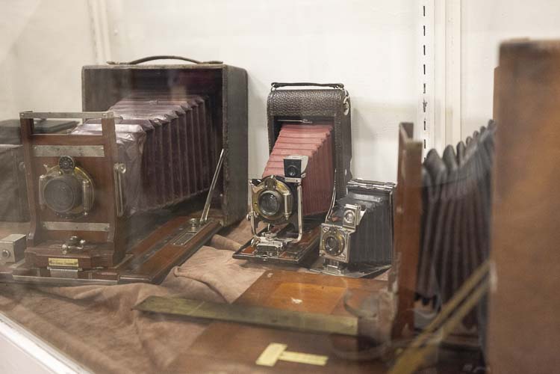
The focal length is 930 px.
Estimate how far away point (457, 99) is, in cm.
93.5
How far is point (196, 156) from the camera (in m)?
1.39
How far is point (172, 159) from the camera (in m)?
1.35
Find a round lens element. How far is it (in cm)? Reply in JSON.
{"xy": [63, 194], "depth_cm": 118.5}
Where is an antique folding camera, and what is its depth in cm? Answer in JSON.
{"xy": [298, 173], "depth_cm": 120.7}
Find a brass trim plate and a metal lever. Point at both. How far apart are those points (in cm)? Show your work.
Brass trim plate: pixel (69, 150), depth ≈ 119.7 cm
Metal lever: pixel (211, 189), depth ≈ 139.5 cm
Difference in the image plane ≈ 17.6 cm
Depth difference = 139.5 - 119.7 = 19.8 cm
Distance = √(difference in the image plane² + depth difference²) = √(17.6² + 19.8²) = 26.5 cm
